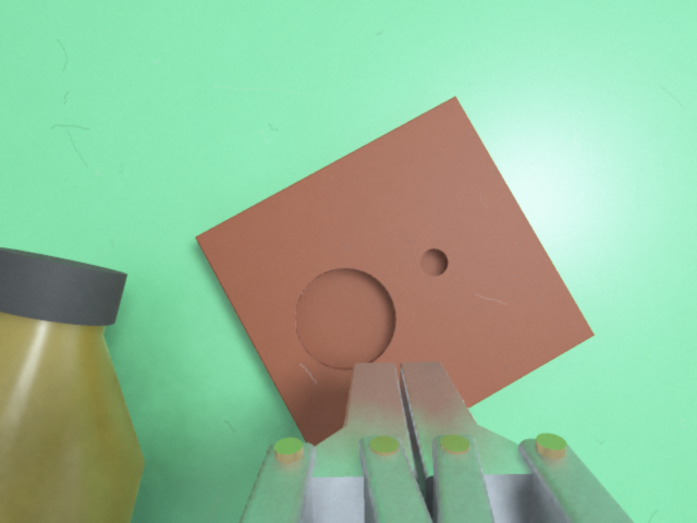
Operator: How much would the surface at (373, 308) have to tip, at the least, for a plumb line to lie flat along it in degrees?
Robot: 90°
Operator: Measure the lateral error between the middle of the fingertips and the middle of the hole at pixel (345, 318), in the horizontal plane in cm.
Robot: 2.0 centimetres
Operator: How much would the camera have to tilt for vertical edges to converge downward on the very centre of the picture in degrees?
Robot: 4°
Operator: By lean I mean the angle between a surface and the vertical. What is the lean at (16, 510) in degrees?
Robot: 49°
